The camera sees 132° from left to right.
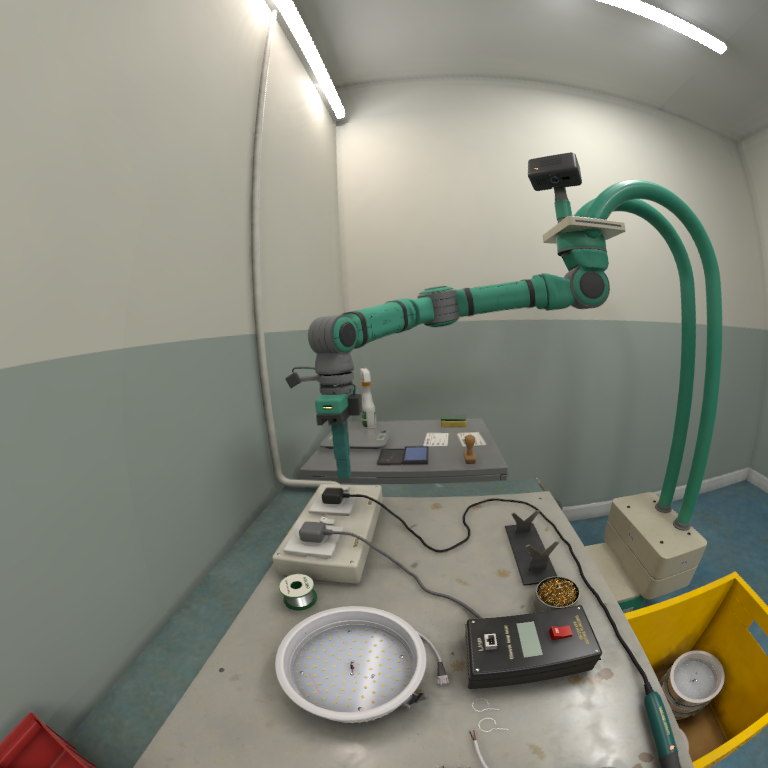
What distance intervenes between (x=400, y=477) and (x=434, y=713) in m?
0.657

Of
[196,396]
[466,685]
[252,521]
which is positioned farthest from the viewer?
[252,521]

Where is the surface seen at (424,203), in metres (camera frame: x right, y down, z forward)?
(0.198, -0.883, 1.459)

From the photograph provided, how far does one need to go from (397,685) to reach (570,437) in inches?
64.30

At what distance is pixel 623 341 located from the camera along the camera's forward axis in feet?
4.716

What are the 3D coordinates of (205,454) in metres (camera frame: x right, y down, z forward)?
(-0.327, 0.129, 0.541)

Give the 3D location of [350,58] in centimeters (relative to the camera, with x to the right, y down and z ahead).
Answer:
(-17.2, -166.7, 111.8)

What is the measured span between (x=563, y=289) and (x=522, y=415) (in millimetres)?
926

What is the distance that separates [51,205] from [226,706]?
0.611 metres

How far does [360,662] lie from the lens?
0.966ft

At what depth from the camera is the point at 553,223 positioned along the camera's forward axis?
1387 mm

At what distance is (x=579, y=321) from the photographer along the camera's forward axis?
1459 millimetres

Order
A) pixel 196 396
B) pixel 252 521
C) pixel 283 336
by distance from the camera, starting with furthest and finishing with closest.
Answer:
pixel 283 336 > pixel 252 521 > pixel 196 396

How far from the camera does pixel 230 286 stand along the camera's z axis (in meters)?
0.637

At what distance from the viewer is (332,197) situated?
55.31 inches

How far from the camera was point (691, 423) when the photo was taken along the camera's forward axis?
1.438 meters

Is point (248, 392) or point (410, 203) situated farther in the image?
point (410, 203)

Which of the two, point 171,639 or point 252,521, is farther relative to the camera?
point 252,521

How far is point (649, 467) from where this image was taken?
1.526 meters

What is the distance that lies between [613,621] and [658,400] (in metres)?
1.735

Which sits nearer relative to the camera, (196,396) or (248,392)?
(196,396)

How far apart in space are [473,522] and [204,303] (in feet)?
2.208

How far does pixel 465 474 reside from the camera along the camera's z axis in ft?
2.794
